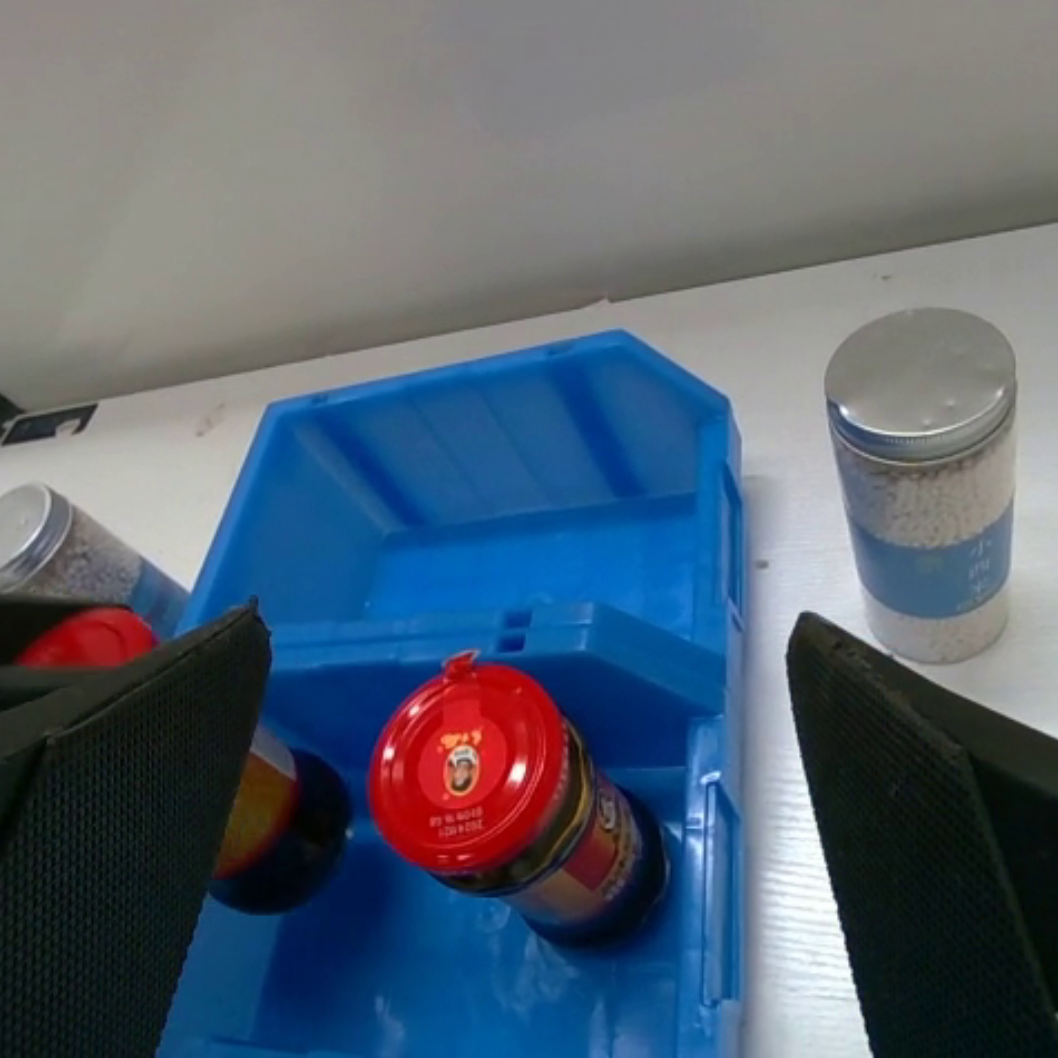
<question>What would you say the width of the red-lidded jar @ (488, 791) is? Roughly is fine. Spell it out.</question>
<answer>six centimetres</answer>
